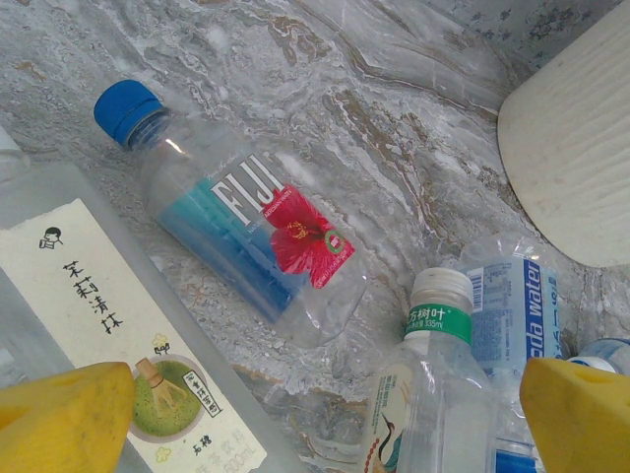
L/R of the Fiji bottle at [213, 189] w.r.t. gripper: left
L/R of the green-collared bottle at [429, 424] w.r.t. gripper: right
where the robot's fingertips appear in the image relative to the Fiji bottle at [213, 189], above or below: below
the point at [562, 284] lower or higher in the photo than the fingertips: higher
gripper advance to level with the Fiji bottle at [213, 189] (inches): 4
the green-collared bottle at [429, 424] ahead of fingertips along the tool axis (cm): 7
